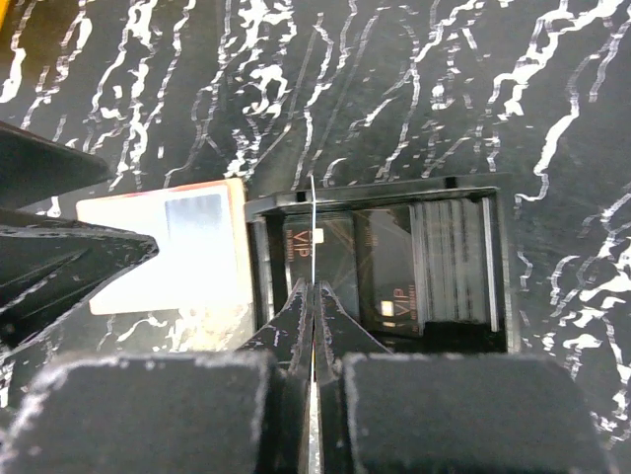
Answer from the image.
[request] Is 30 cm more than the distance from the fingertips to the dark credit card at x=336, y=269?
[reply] yes
